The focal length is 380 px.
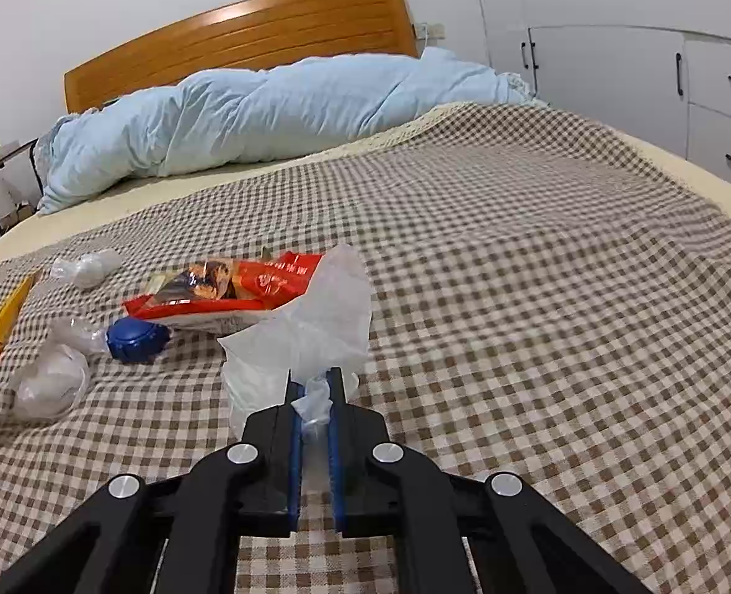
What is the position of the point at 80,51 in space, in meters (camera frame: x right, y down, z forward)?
(-1.401, -1.259, 1.224)

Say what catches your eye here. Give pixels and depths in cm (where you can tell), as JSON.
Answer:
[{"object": "blue cap", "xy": [136, 340], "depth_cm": 24.4}, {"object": "crumpled clear wrap", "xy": [52, 383]}, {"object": "red snack packet", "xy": [232, 293], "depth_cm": 24.2}, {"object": "rumpled light blue duvet", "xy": [256, 119], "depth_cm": 64.5}, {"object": "clear plastic bag", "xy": [312, 324]}, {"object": "wooden headboard", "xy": [244, 33], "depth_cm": 136.8}]

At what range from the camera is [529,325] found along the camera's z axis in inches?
8.80

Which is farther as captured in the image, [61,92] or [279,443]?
[61,92]

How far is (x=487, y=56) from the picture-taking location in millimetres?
1650

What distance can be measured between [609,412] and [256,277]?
0.228 meters

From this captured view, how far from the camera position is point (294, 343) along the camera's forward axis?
0.121m

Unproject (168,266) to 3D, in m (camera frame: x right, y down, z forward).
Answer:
(-0.199, -0.030, 0.349)

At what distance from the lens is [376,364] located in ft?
0.717

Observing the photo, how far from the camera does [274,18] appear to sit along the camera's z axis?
4.461 ft

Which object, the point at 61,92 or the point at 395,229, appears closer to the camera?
the point at 395,229

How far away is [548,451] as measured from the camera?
0.154m

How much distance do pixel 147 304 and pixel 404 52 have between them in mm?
1762

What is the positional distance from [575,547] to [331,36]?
1.861m

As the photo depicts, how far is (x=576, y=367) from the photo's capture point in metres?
0.190

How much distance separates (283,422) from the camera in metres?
0.085

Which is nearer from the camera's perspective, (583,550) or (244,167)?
(583,550)

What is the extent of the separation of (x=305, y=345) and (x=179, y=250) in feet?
1.142
